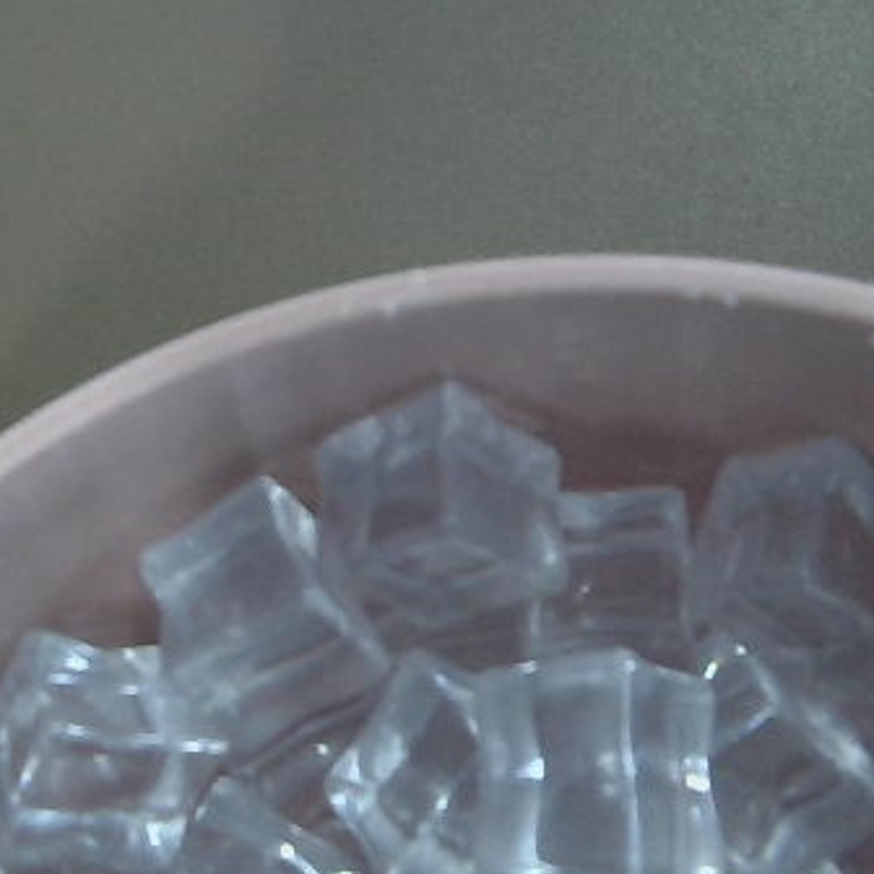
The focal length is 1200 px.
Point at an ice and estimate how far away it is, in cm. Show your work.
Location: (94, 763)
Edges: (91, 865), (104, 652)
Span in the image = √((104 − 91)² + (865 − 652)²) = 213 px
Actual span ≈ 2.7 cm
Distance from the camera = focal length × actual span / span in the image = 1200 × 2.7 / 213 = 15.2 cm
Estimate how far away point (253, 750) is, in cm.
15.3
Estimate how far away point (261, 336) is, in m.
0.113
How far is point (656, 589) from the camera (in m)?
0.149
